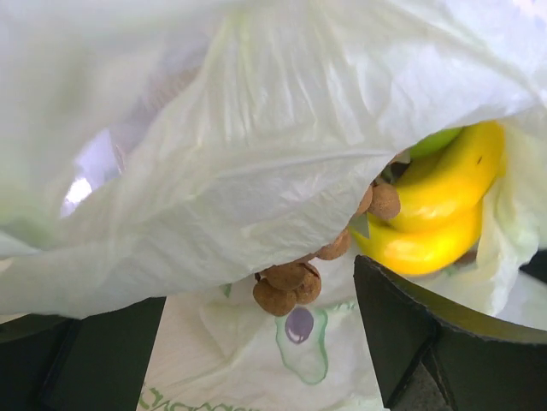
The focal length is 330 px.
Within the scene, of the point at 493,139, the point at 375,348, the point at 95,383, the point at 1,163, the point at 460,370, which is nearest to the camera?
the point at 460,370

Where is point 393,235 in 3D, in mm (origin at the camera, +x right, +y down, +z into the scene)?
(77, 19, 225)

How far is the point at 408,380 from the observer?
90 millimetres

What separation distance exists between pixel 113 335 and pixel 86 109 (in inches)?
6.38

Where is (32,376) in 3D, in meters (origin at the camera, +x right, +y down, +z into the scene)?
(-0.049, 0.033, 0.066)

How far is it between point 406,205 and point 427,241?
32mm

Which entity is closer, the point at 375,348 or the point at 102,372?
the point at 102,372

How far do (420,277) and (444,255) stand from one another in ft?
0.114

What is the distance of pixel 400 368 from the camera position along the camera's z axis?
9.6 cm

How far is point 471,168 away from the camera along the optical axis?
0.708ft

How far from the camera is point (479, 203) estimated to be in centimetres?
22.7

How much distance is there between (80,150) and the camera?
0.659 feet

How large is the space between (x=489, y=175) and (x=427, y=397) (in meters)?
0.189

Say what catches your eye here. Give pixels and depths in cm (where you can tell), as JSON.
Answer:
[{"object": "green fruit", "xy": [438, 139]}, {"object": "banana", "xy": [436, 215], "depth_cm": 21.2}]

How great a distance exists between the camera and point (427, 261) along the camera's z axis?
0.223 m

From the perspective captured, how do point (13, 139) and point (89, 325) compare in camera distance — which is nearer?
point (89, 325)

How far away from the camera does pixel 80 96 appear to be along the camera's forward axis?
0.204m

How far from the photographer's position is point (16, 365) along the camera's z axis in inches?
2.41
